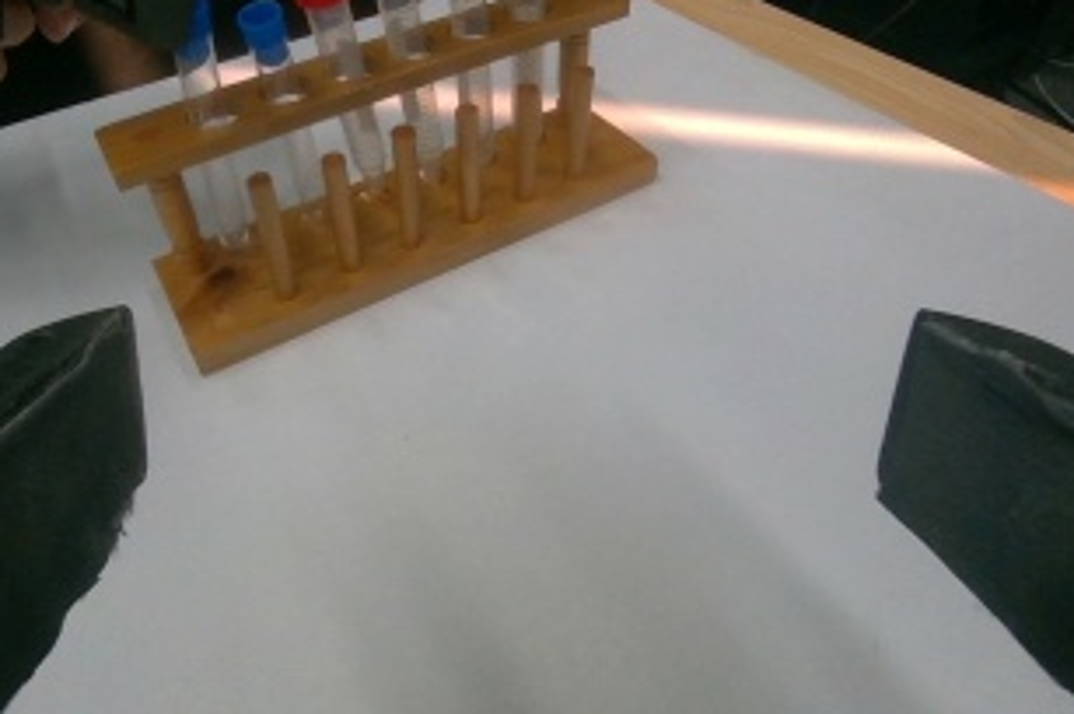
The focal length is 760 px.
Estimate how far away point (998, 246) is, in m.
0.34
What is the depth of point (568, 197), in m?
0.36
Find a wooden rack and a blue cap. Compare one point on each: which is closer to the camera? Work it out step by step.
Wooden rack: at (344, 250), depth ≈ 32.4 cm
Blue cap: at (260, 15), depth ≈ 28.1 cm
Compare the depths: 28.1 < 32.4
Closer: blue cap
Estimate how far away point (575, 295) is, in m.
0.33
